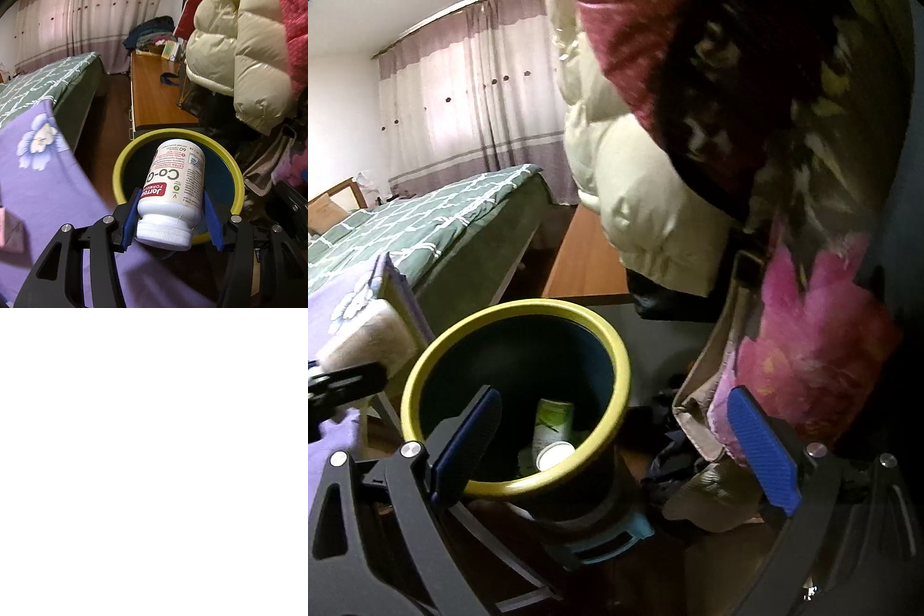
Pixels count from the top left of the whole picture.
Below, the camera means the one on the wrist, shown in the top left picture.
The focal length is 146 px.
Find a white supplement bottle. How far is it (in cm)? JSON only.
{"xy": [173, 187], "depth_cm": 9.1}
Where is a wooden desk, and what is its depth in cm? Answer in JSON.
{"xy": [152, 95], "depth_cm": 67.2}
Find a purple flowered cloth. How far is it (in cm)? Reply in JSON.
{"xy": [52, 180], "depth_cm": 14.9}
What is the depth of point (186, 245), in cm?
7.6
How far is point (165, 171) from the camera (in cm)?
10.0
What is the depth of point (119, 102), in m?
1.695
